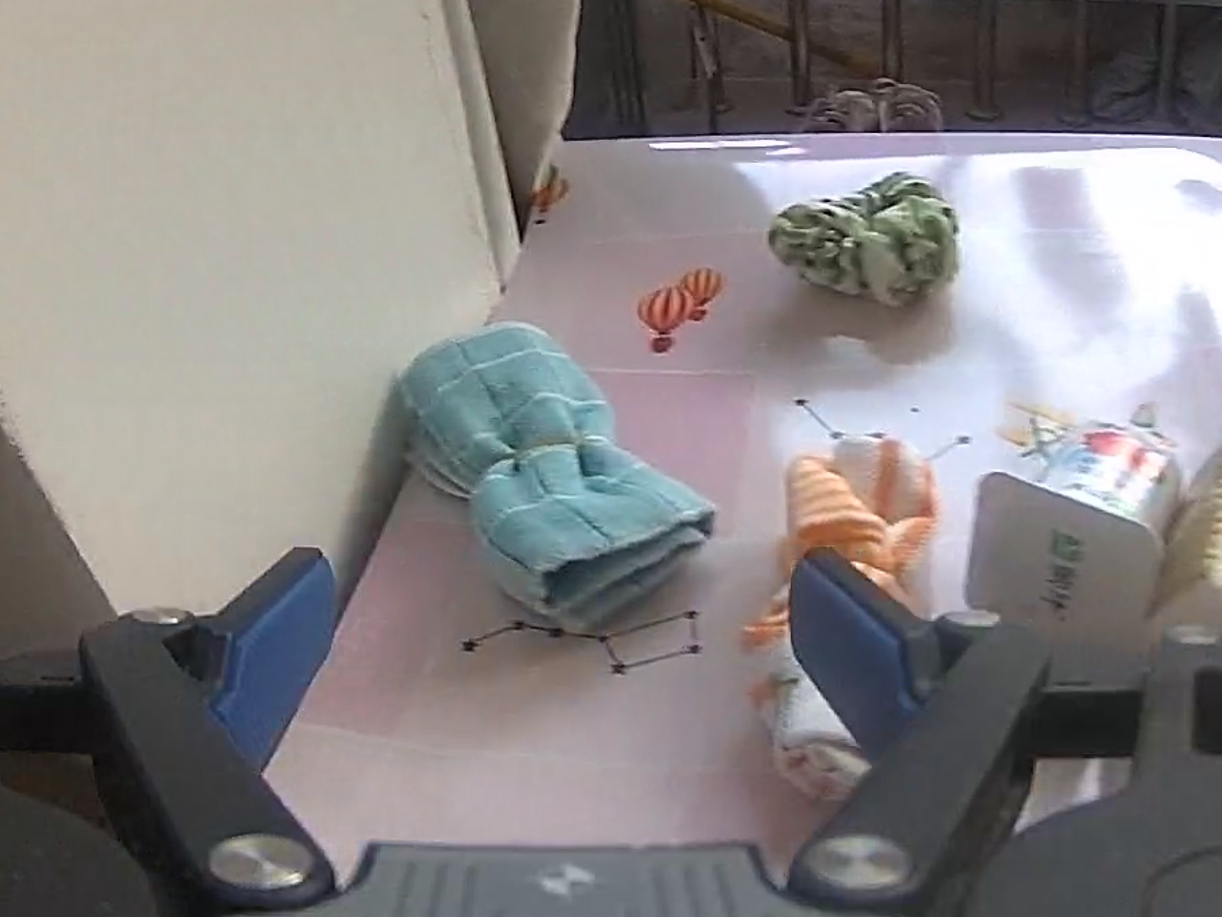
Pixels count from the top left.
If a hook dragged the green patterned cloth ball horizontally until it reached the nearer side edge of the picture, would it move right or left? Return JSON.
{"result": "right"}

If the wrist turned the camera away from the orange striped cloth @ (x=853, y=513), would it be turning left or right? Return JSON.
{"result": "left"}

